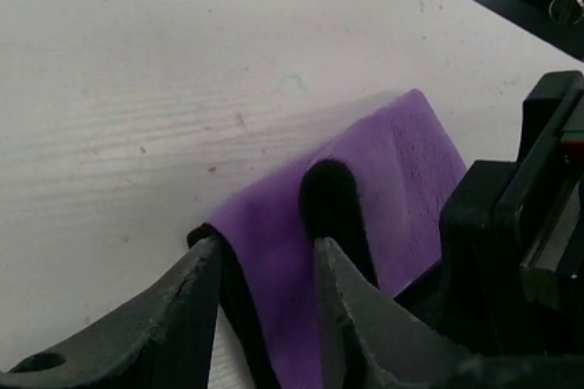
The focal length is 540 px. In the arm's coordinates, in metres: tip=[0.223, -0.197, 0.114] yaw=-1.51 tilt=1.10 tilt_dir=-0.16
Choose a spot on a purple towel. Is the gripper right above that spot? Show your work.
Purple towel: pixel (397, 159)
Going straight down, the gripper lands at: (182, 257)
Error right in the picture ≈ 0.109 m
Error up in the picture ≈ 0.052 m
Picture right, in the arm's axes = (cos(yaw), sin(yaw)) = (cos(-1.51), sin(-1.51)) = (0.061, -0.998)
Picture up, in the arm's axes = (-sin(yaw), cos(yaw)) = (0.998, 0.061)
Move = error right × picture right + error up × picture up = 0.109 × (0.061, -0.998) + 0.052 × (0.998, 0.061) = (0.059, -0.106) m
Target = tip + move = (0.223, -0.197) + (0.059, -0.106) = (0.282, -0.303) m
Length of the move = √(0.059² + (-0.106)²) = 0.121 m
Lined up (within 0.02 m)? 0.121 ≥ 0.02, so no
